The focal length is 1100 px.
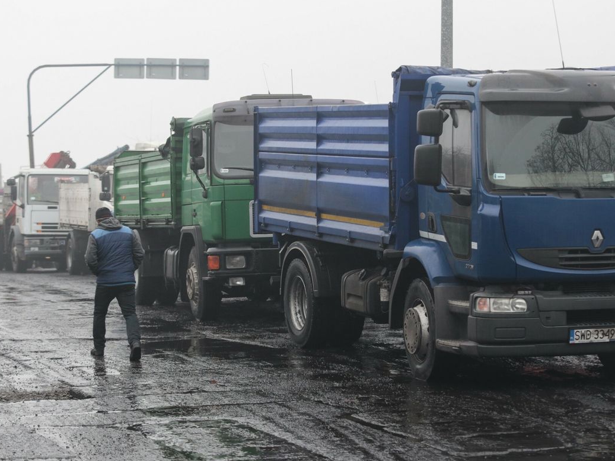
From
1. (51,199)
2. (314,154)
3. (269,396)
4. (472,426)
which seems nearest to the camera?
(472,426)

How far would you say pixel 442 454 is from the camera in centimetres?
680

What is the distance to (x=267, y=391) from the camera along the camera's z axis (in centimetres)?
933

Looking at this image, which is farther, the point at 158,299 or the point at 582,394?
the point at 158,299

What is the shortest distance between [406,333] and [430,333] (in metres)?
0.54

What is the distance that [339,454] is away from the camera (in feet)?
22.4

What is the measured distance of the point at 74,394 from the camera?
9.38 m

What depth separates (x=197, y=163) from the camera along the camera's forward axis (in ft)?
49.8

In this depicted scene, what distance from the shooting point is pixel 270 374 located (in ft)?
34.1

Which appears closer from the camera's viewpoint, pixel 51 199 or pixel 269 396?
pixel 269 396

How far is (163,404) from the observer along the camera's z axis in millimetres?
8791

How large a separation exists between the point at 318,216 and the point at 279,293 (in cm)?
494

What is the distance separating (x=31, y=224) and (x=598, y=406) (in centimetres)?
2666

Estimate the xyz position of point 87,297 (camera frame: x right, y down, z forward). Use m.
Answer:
(-4.23, 1.28, 21.18)

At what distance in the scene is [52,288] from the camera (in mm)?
24227

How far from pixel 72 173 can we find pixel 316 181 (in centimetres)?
2201

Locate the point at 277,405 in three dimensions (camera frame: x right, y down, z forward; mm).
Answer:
(-233, 1372, 8659)

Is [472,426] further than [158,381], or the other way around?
[158,381]

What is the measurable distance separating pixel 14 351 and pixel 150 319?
13.3 ft

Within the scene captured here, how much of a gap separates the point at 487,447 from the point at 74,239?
2453 cm

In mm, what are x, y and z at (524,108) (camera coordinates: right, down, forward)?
(1766, -992, 8996)

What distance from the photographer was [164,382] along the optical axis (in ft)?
32.8

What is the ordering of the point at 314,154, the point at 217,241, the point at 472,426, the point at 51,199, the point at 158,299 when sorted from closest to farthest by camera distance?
the point at 472,426
the point at 314,154
the point at 217,241
the point at 158,299
the point at 51,199
